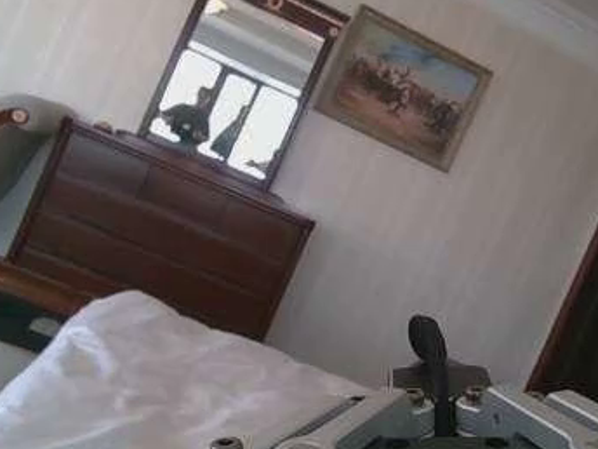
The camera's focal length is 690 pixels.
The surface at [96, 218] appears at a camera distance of 3.06m.
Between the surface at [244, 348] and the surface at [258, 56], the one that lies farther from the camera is the surface at [258, 56].
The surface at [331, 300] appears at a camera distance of 3.67m.
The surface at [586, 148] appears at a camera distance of 3.68m.
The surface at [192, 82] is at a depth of 3.47m.
